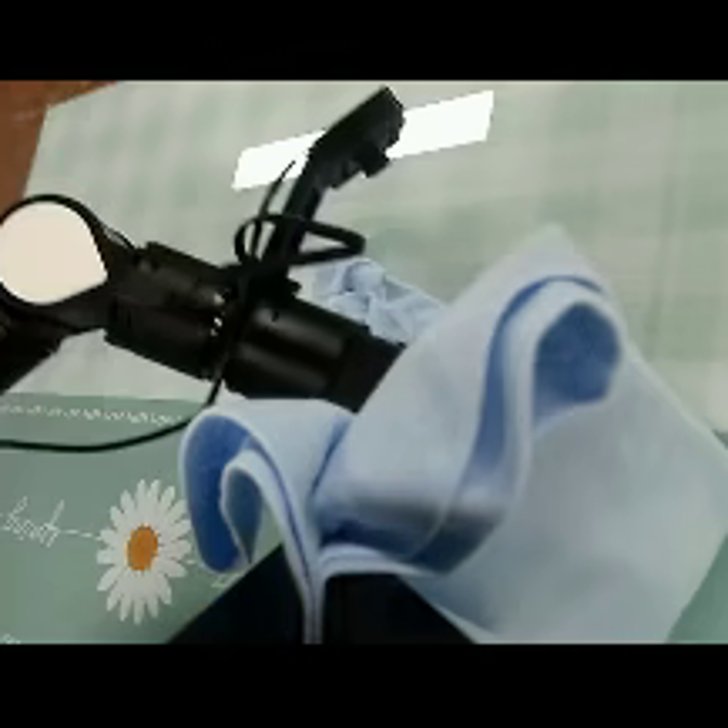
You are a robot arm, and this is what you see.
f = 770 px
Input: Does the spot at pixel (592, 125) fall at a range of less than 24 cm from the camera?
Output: No
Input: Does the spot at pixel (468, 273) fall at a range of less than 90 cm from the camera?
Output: Yes
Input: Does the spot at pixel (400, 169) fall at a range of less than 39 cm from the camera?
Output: No
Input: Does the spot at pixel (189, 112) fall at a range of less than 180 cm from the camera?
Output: Yes
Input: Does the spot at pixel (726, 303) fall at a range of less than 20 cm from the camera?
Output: No
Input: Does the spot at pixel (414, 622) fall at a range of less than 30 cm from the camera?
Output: Yes
